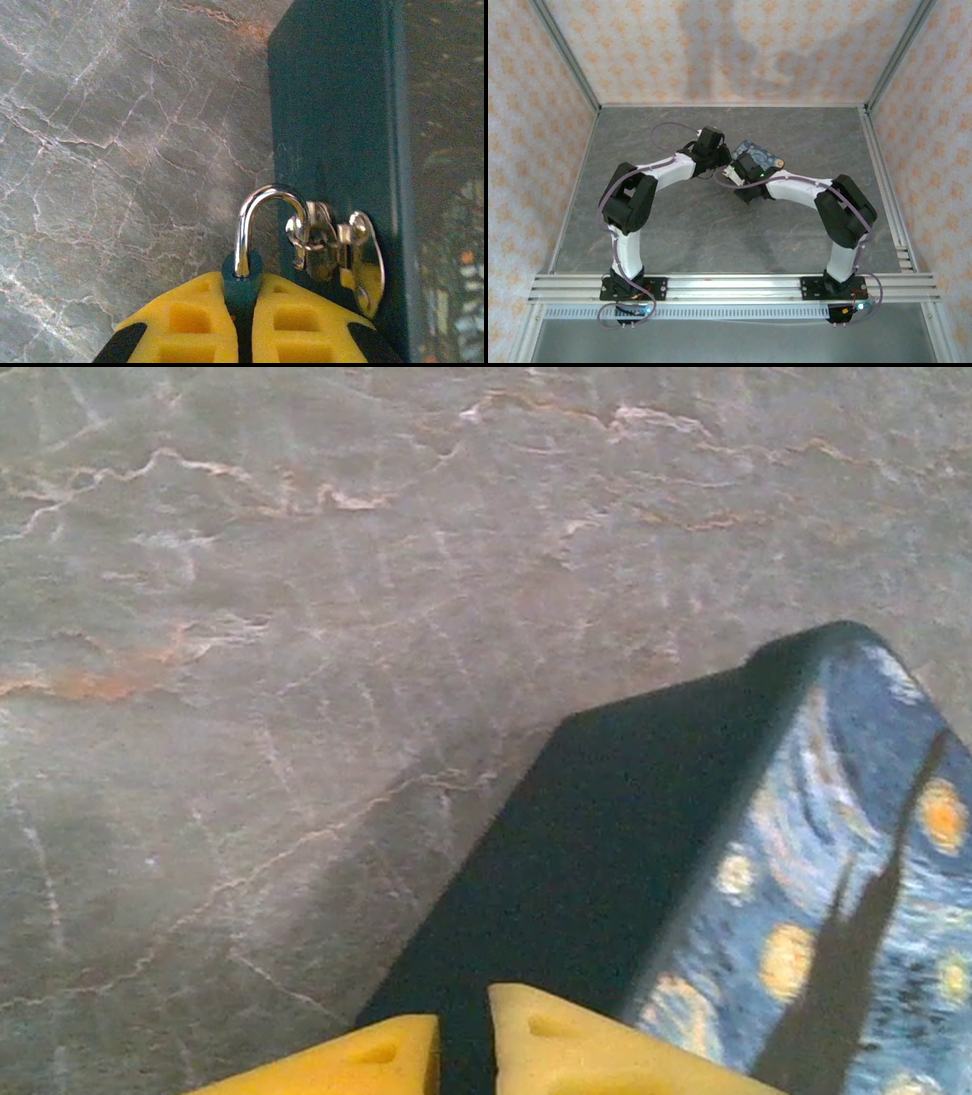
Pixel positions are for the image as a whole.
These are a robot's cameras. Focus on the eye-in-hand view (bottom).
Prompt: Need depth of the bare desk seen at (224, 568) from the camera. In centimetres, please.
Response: About 15.4 centimetres.

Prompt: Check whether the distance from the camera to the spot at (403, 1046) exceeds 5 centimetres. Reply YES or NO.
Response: YES

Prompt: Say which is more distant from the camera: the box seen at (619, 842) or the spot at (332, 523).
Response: The spot at (332, 523), I'd say.

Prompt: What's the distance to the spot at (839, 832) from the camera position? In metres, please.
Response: Looks like 0.122 metres.

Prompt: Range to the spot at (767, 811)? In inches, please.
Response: Estimated at 4.5 inches.

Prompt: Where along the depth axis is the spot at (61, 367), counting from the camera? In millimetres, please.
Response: Maybe 144 millimetres.

